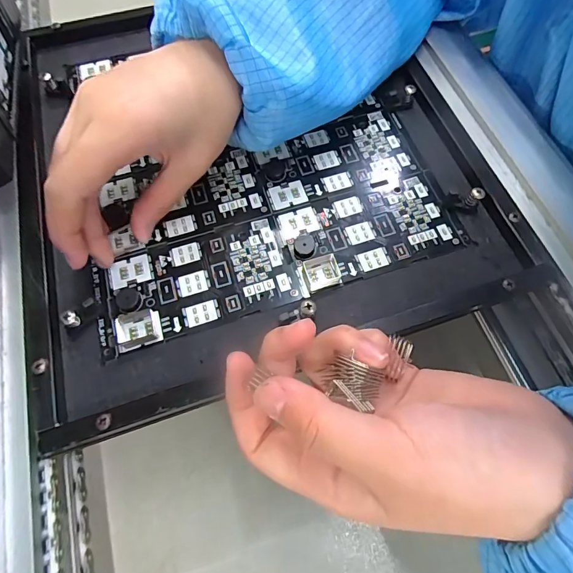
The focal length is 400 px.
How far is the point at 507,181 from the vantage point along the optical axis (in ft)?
0.79

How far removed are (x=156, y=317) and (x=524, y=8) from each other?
28.4cm

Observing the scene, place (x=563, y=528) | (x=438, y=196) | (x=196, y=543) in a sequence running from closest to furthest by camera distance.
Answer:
(x=563, y=528), (x=438, y=196), (x=196, y=543)

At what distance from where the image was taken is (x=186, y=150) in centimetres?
19.7

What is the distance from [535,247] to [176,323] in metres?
0.20

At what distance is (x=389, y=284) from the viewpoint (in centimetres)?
21.7

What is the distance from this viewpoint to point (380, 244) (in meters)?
0.23

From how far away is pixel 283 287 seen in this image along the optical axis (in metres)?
0.22

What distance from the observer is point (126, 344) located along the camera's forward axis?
21.3cm

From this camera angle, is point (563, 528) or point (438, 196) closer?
point (563, 528)

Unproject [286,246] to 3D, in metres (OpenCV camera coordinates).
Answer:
(0.000, -0.024, 0.231)

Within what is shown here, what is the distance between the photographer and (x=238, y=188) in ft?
0.81

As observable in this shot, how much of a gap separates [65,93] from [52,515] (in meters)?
0.26

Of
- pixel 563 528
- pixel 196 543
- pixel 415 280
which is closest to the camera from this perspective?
pixel 563 528

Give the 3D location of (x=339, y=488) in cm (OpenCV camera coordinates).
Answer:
(1.8, 6.8, 14.1)

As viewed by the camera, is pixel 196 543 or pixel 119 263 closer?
pixel 119 263

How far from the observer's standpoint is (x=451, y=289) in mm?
211

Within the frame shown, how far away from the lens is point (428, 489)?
0.401 ft

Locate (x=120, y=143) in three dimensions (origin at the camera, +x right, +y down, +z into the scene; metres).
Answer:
(-0.071, -0.062, 0.170)

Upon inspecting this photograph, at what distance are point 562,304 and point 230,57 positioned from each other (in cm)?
21.8

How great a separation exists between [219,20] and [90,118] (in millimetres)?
72

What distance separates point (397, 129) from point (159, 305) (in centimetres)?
18.8
